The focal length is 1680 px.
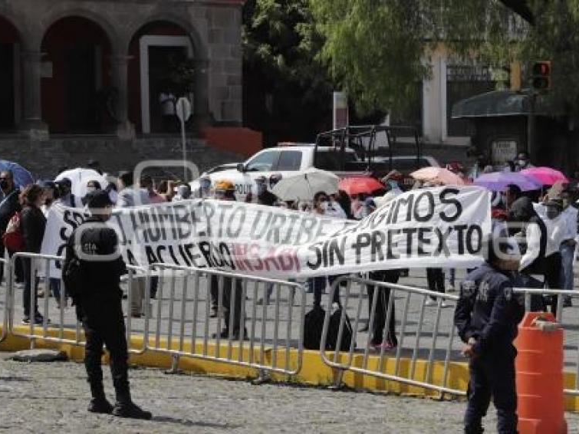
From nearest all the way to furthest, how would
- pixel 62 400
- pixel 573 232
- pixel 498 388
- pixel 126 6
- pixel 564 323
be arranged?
pixel 498 388
pixel 62 400
pixel 564 323
pixel 573 232
pixel 126 6

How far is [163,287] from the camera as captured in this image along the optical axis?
15.2 meters

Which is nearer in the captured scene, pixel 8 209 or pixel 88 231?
pixel 88 231

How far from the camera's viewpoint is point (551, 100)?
2937cm

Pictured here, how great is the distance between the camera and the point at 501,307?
34.6 ft

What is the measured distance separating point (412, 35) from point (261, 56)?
1950 cm

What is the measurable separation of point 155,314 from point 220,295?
751 millimetres

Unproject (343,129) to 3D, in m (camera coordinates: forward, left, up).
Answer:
(32.16, -1.02, 1.68)

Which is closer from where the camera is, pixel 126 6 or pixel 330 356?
pixel 330 356

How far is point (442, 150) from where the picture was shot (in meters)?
55.2

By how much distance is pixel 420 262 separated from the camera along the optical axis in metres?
14.4

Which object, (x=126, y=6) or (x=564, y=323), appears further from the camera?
(x=126, y=6)

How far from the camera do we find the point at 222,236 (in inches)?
621

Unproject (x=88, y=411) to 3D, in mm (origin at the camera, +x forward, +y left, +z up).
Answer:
(12213, 1456, -1409)

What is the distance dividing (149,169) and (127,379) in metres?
27.1

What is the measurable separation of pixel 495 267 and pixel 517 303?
0.90 feet

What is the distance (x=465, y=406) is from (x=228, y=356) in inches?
96.4

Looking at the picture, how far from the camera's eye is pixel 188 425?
38.6ft

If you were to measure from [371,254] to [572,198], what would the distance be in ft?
28.5

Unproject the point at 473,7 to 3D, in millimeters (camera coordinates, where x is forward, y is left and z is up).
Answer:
(29653, -3239, 3692)

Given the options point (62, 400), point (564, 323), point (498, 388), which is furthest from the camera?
point (564, 323)

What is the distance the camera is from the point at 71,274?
1217 centimetres

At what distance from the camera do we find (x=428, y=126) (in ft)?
184
